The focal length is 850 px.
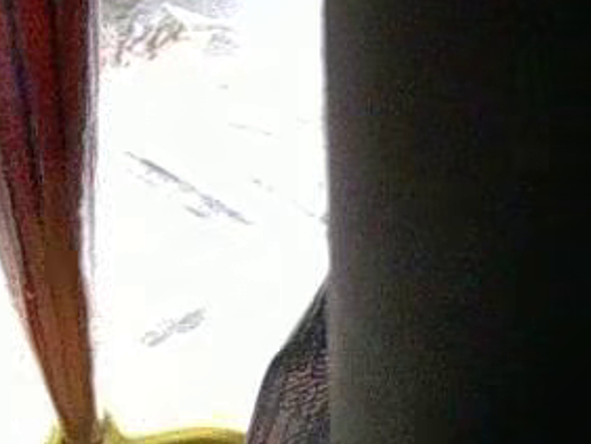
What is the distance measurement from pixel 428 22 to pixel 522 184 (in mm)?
13

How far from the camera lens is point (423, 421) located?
0.068 m

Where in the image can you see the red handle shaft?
[3,24]

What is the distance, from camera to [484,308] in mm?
61

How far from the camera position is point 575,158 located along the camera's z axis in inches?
2.18

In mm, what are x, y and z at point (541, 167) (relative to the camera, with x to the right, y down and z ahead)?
(17, -4, 56)

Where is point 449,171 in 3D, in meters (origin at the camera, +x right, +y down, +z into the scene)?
(0.011, -0.003, 0.058)

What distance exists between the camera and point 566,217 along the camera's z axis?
57 mm

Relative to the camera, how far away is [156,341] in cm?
118.8

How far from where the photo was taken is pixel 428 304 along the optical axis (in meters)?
0.063

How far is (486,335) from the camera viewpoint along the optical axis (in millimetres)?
61

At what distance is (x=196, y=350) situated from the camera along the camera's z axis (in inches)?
46.65
